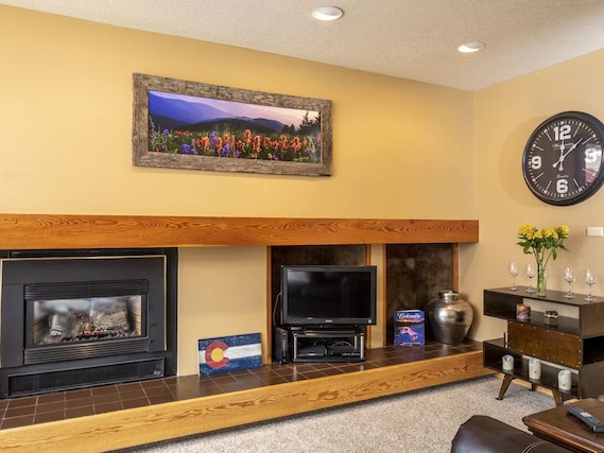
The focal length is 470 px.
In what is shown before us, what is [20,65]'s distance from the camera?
9.66 feet

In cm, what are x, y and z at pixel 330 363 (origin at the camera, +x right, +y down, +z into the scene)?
(22, 107, 371)

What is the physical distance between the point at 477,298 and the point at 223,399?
2.68 meters

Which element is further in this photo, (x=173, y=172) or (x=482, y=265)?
(x=482, y=265)

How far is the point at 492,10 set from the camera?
9.61 feet

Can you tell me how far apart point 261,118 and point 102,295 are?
174 cm

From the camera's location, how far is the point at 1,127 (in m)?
2.90

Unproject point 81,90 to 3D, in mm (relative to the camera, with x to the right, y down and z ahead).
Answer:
(-1450, -892, 3110)

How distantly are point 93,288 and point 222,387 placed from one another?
111 cm

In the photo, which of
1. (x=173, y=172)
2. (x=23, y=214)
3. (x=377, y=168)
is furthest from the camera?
(x=377, y=168)

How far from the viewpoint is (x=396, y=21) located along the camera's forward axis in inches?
122

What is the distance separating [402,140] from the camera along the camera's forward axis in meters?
4.30

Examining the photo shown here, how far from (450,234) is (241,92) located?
229 cm

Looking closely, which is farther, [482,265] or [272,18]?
[482,265]

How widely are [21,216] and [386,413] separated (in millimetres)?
2737

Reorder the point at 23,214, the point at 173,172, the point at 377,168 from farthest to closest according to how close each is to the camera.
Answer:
the point at 377,168, the point at 173,172, the point at 23,214

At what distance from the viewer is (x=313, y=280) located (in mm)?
3787

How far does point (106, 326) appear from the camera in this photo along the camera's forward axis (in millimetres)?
3304

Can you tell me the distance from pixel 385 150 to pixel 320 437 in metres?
2.44

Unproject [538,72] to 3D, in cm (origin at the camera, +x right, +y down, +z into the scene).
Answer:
(200, -130, 401)

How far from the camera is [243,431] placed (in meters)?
3.08

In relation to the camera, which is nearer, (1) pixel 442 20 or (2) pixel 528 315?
(1) pixel 442 20

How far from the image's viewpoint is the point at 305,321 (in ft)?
12.3
